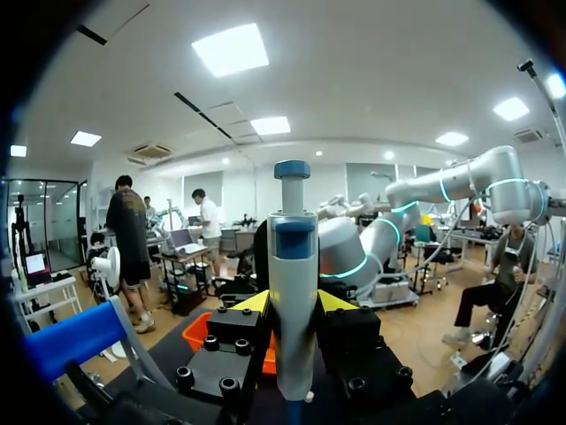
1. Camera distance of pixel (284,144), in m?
3.66 metres
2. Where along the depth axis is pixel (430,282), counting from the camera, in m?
2.23 metres
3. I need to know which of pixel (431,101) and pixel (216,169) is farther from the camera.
Pixel (216,169)
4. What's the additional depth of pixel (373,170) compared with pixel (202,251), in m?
2.93 metres
